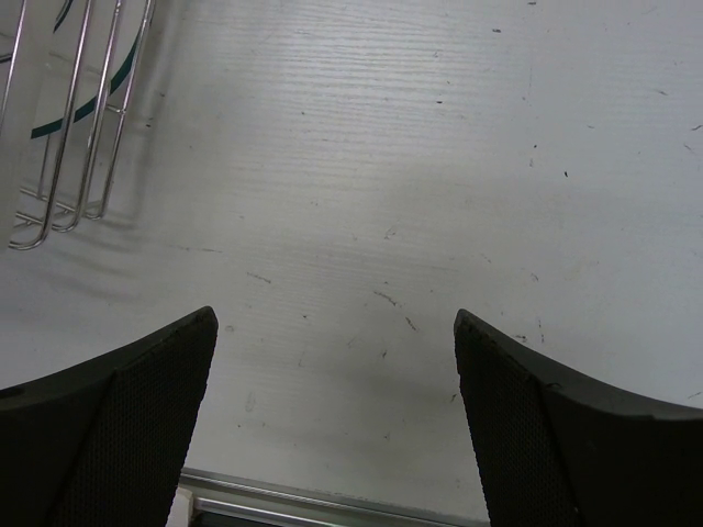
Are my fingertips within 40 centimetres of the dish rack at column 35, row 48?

yes

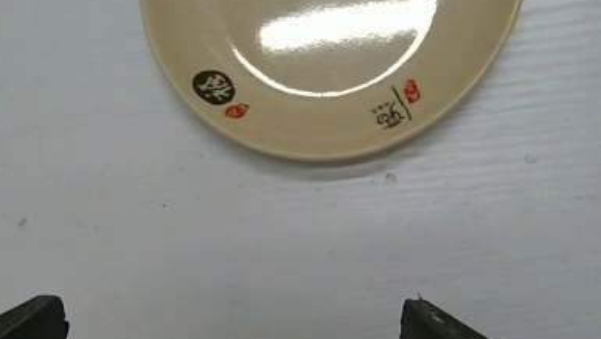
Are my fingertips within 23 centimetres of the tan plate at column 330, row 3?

yes

